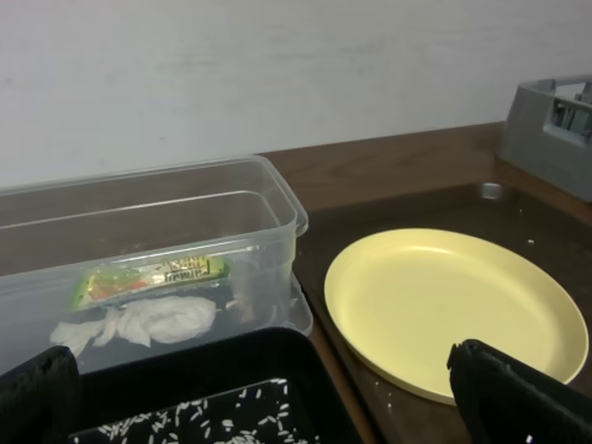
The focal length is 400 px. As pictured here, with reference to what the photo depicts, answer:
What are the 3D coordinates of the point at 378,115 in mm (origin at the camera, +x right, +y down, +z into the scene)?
(129, -170, 654)

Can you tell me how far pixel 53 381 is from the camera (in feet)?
0.273

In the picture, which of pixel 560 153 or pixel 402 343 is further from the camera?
pixel 560 153

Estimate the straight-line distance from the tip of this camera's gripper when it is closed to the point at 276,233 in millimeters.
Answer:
159

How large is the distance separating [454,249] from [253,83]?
355mm

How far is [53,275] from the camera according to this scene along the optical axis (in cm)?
21.5

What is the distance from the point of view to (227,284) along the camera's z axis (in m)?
0.267

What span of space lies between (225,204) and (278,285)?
0.357 ft

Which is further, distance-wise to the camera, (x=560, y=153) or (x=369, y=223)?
(x=560, y=153)

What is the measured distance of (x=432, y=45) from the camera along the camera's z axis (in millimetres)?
624

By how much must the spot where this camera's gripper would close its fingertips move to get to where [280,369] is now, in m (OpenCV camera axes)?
(-0.001, 0.065, 0.175)

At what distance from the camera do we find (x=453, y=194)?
1.585 ft

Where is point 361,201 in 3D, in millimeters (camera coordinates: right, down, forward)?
(78, -24, 492)

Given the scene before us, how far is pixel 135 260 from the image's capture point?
228 mm

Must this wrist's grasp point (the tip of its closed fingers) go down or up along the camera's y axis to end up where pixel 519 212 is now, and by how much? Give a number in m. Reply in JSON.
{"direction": "up", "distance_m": 0.044}

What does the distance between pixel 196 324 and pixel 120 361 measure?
57 mm

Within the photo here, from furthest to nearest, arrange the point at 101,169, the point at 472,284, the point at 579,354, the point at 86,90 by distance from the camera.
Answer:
1. the point at 101,169
2. the point at 86,90
3. the point at 472,284
4. the point at 579,354

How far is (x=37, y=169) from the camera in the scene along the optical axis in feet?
1.735

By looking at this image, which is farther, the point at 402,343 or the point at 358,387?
the point at 402,343

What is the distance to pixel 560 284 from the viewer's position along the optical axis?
1.192ft

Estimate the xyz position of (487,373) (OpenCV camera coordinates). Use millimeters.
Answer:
(37, 29, 80)

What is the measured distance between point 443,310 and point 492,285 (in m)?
0.057

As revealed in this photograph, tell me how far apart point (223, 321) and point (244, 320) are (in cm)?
1.6

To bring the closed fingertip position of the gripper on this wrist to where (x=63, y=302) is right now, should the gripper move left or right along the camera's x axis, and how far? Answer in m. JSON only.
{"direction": "left", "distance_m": 0.130}

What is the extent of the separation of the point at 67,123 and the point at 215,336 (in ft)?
1.319

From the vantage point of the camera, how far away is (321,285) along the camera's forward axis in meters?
0.358

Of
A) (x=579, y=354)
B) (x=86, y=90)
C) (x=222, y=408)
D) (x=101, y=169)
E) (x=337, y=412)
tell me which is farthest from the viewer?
(x=101, y=169)
